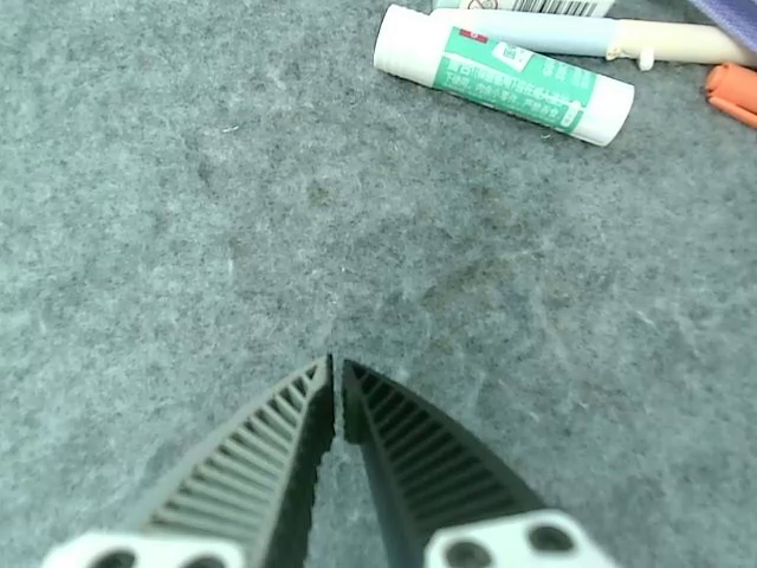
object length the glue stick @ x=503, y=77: 81 millimeters
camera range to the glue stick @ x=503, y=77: 164 millimeters
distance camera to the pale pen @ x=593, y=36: 177 millimeters
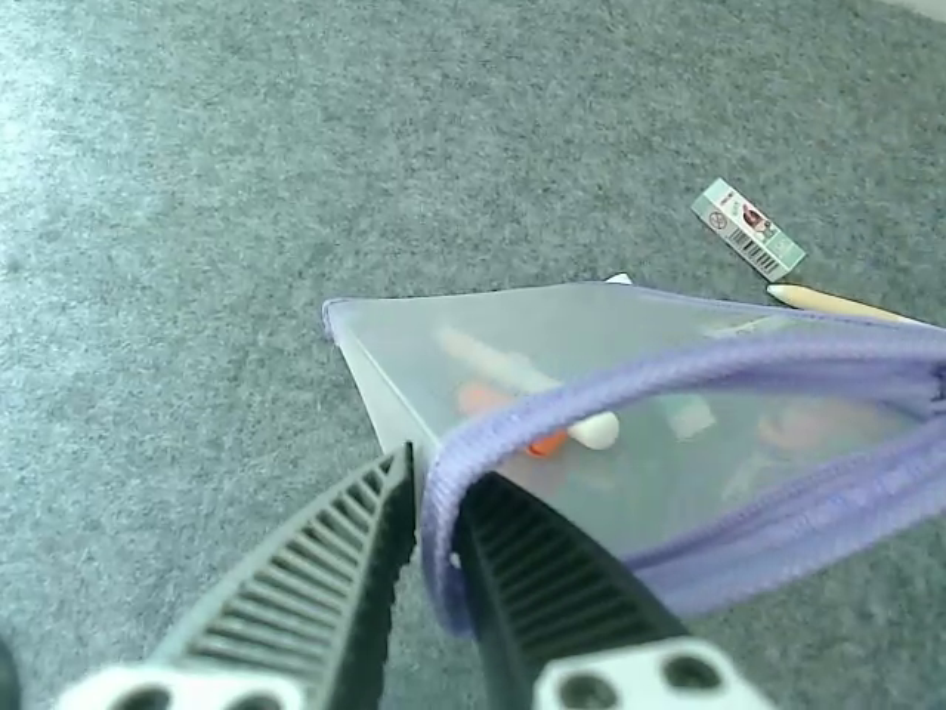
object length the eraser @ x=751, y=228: 62 millimeters
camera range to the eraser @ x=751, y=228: 353 millimeters
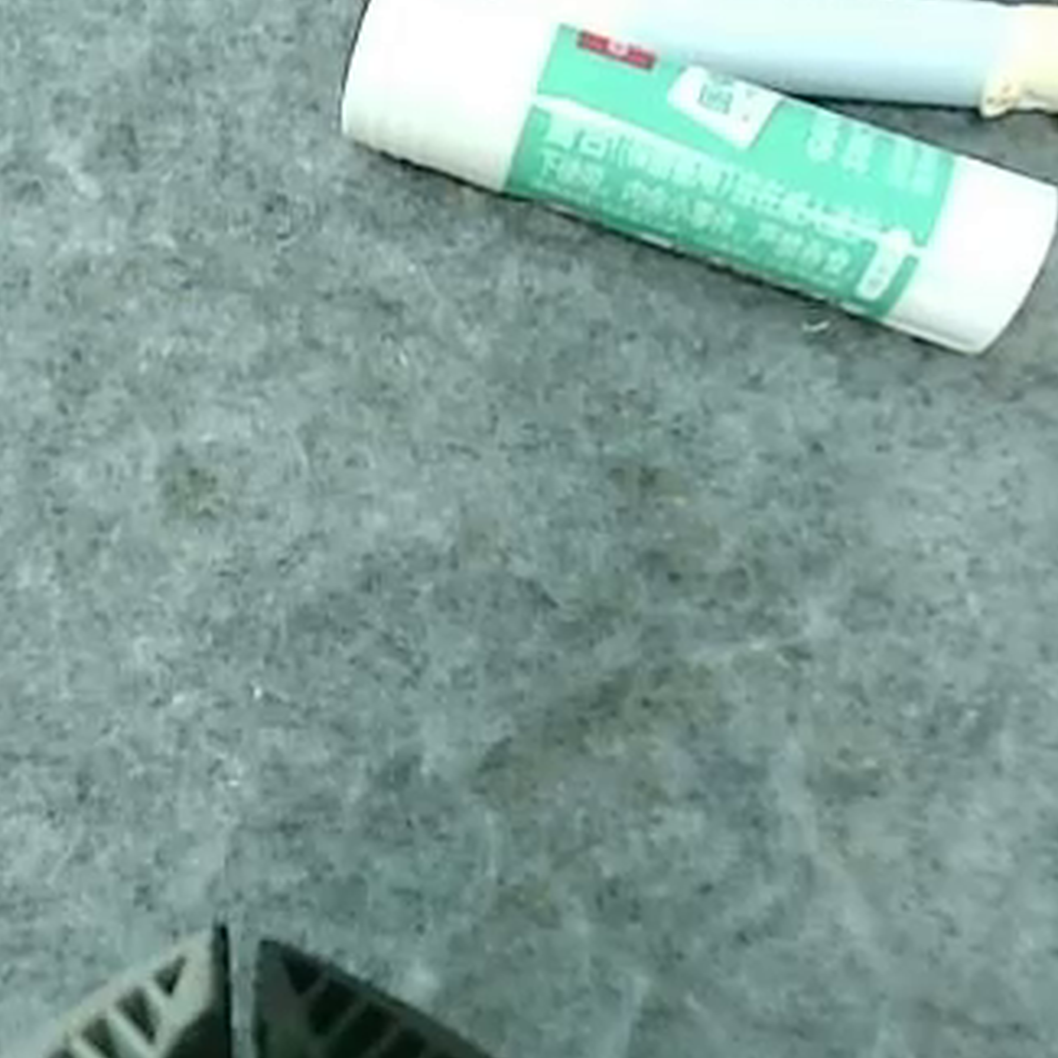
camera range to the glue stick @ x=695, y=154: 164 millimeters
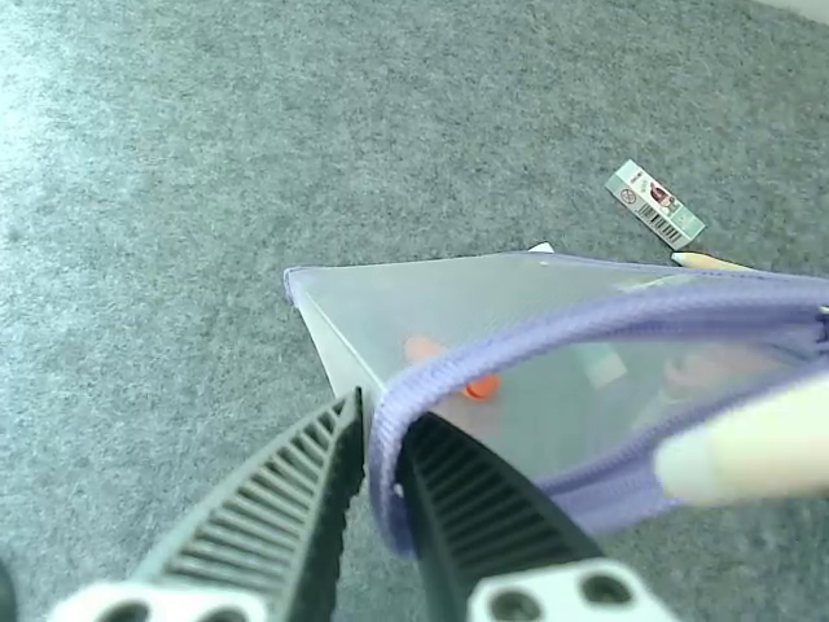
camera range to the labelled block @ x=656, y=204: 354 millimeters
